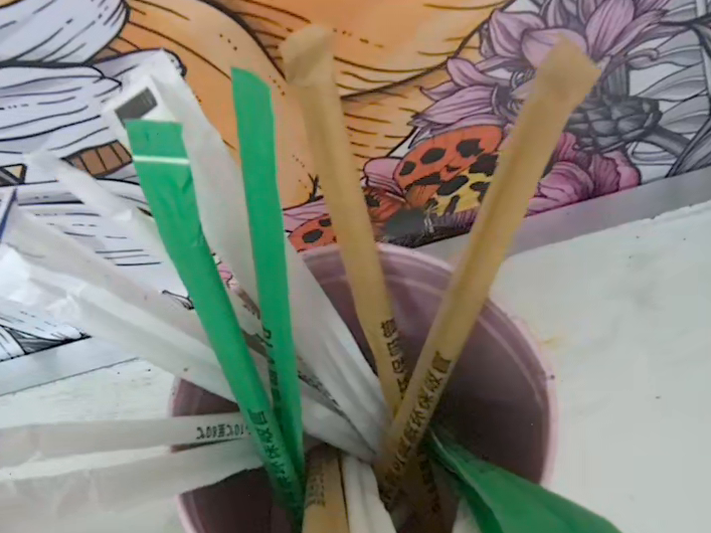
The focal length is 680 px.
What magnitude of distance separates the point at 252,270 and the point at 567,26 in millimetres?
192

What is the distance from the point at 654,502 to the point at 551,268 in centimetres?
11.9

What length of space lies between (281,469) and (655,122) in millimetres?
278

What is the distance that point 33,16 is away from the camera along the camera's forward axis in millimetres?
225

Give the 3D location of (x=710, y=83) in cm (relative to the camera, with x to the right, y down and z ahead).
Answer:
(17.0, -8.1, 35.5)

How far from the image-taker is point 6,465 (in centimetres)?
12.4

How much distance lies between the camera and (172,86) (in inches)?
6.37

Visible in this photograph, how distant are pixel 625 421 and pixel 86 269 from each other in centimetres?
26.9

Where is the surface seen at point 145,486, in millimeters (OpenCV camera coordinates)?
(-51, 50, 156)

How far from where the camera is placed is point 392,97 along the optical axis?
0.302 meters

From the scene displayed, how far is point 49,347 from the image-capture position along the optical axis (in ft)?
1.288

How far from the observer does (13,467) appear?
0.126 metres

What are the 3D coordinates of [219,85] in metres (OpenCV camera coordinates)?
(-0.056, -0.066, 0.270)

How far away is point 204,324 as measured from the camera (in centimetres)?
16.3

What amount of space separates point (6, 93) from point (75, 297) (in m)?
0.127

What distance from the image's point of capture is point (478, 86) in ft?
1.019

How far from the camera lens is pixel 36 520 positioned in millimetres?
127
